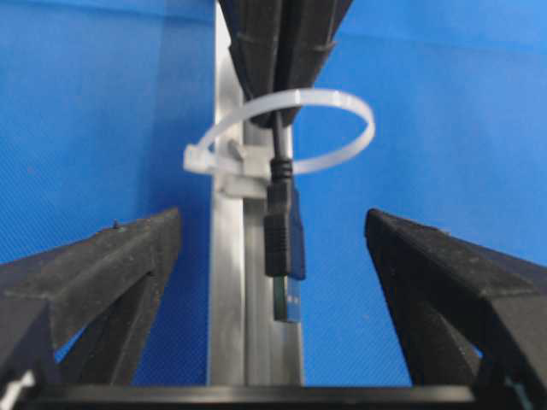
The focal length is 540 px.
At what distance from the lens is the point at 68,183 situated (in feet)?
0.682

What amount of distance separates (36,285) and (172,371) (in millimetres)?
108

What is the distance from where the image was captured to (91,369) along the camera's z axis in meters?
0.110

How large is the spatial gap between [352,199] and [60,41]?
0.144m

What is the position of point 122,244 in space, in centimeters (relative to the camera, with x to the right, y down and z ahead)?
(-2.9, 0.9, 11.0)

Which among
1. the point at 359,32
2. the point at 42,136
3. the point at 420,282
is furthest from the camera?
the point at 359,32

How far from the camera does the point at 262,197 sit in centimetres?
17.9

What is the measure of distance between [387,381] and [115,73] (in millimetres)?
166

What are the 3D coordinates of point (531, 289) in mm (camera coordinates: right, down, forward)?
(42, 14, 85)

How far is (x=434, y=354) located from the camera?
0.377 ft

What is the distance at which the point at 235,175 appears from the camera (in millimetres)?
179

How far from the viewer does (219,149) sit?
0.600 feet

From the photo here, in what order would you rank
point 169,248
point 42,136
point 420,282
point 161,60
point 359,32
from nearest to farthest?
point 420,282 → point 169,248 → point 42,136 → point 161,60 → point 359,32

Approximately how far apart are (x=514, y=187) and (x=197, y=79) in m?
0.147

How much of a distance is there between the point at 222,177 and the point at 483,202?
0.119 meters

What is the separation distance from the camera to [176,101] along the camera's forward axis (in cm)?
23.2

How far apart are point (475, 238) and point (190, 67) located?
0.467 feet

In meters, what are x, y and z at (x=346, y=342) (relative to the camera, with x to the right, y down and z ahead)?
(0.030, 0.051, 0.195)

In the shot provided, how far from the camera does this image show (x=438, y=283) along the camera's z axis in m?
0.101

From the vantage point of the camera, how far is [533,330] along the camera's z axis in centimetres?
7.4

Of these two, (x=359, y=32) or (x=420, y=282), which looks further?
(x=359, y=32)

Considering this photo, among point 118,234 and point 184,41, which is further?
point 184,41

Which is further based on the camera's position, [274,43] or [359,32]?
[359,32]
